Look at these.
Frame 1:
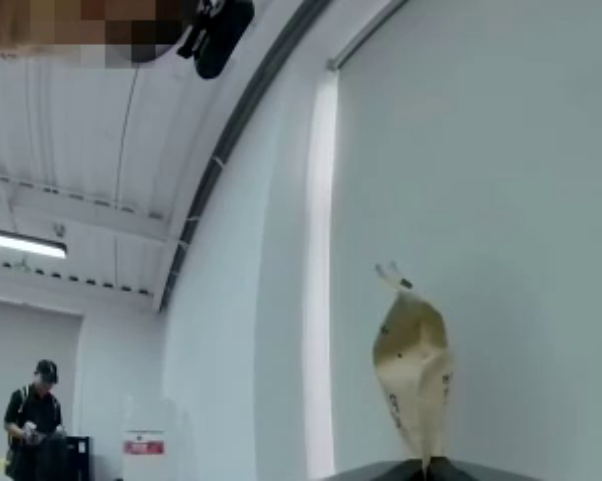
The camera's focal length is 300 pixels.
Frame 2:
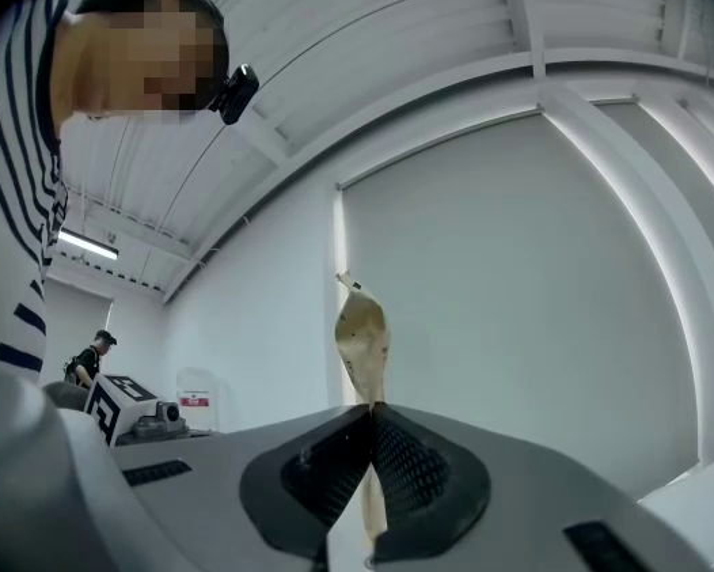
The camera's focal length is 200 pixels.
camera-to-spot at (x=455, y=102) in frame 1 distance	54.9 centimetres.
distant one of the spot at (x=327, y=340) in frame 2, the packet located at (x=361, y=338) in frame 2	The spot at (x=327, y=340) in frame 2.
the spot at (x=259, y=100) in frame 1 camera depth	167.3 centimetres.
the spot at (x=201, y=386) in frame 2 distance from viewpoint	107.5 centimetres.
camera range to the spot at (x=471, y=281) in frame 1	37.9 centimetres.
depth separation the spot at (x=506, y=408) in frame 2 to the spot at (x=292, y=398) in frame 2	30.4 centimetres.
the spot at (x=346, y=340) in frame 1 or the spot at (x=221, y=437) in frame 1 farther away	The spot at (x=221, y=437) in frame 1.
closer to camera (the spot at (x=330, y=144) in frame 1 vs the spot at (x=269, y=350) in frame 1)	The spot at (x=269, y=350) in frame 1.
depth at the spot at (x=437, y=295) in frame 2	82.8 centimetres.
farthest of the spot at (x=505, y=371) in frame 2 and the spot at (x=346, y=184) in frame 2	The spot at (x=346, y=184) in frame 2.
